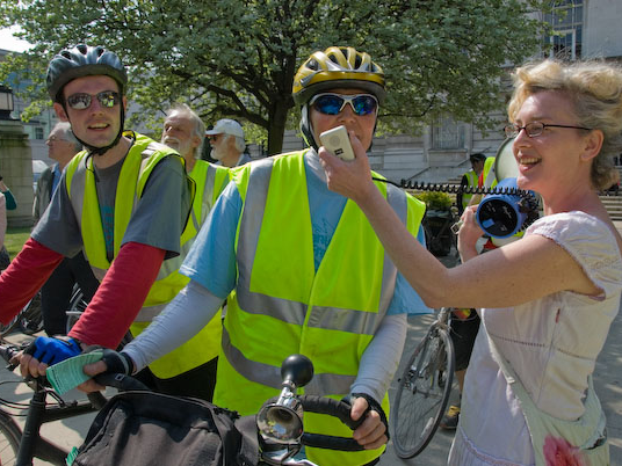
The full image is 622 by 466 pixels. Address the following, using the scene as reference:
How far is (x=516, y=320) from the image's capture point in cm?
161

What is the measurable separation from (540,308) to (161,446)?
1065 mm

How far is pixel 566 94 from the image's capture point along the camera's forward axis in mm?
1639

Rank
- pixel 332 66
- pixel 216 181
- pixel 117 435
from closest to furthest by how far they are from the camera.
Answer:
pixel 117 435 < pixel 332 66 < pixel 216 181

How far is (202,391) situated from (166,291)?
19.1 inches

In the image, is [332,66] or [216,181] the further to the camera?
[216,181]

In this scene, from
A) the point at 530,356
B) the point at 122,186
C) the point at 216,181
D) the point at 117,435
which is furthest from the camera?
the point at 216,181

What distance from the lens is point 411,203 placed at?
1.95 meters

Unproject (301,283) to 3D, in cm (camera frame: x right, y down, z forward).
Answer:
(-3, 16, 179)

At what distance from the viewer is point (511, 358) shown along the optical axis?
1649mm

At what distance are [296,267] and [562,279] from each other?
785mm

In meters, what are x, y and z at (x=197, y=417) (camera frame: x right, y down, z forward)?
(-0.25, 0.40, 1.20)

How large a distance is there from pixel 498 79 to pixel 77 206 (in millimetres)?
11972

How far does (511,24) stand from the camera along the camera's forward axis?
974 centimetres

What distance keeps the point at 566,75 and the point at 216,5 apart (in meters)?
8.42

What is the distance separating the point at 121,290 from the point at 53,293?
301 cm

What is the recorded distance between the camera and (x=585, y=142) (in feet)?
5.30

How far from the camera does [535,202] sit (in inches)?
79.5

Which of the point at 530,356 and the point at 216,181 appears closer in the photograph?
the point at 530,356

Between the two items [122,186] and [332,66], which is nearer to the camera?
[332,66]

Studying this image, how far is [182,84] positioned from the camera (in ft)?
32.0

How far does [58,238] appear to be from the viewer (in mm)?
2333

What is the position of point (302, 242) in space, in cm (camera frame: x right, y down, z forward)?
(-3, 3, 180)
